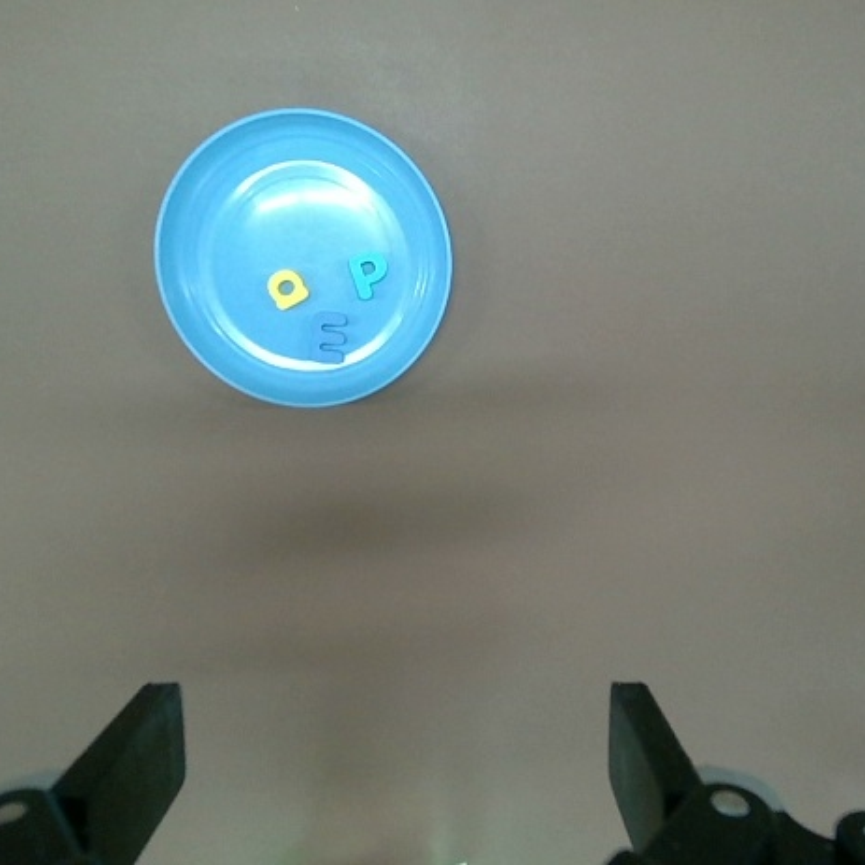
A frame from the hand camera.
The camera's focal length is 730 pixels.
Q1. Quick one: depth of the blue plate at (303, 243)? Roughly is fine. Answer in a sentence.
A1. Relative to the camera, the blue plate at (303, 243) sits at a depth of 0.50 m.

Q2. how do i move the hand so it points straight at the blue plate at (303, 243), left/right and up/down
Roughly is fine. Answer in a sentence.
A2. For a straight-on approach to the blue plate at (303, 243), shift the end effector 0.09 m to the left and 0.16 m up.

